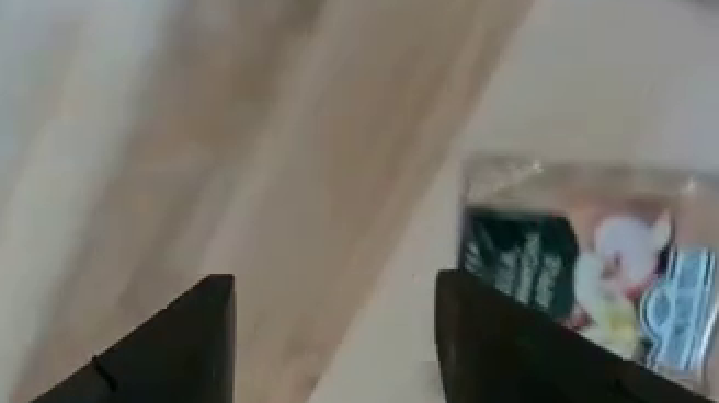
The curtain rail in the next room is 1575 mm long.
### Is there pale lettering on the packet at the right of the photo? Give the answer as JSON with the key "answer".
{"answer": "yes"}

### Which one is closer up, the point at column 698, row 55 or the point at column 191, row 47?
the point at column 191, row 47

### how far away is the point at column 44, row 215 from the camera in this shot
17.2 cm

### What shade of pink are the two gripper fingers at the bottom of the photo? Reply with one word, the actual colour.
Black

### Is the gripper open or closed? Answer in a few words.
It is open

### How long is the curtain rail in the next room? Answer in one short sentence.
The curtain rail is 1575 mm long.

